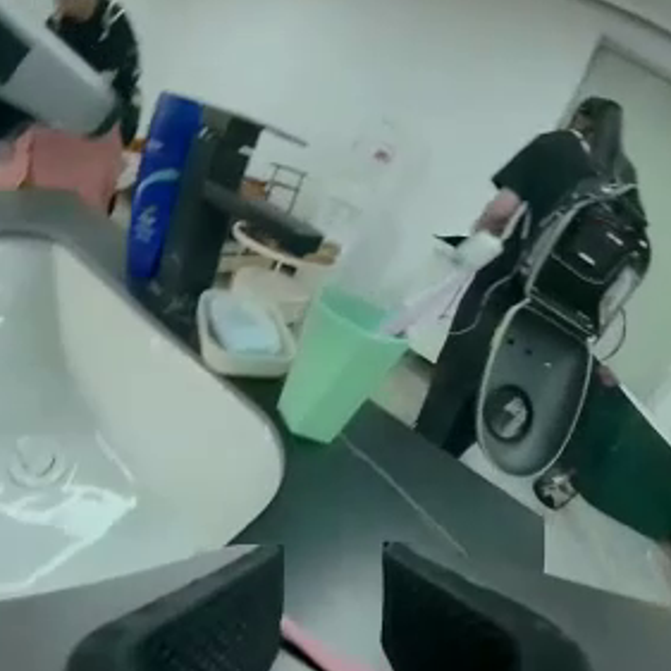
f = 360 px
What's the distance from my viewpoint to the green cup? Tell me briefly.
Maybe 21.2 cm.
Kindly provide the distance between the green cup seen at (x=337, y=364) and the pink toothbrush seen at (x=349, y=669). Tell me briefly.
Close to 15.6 cm.
Edge to edge, how wide is the green cup? Tell me briefly.
I'd estimate 5.7 cm.
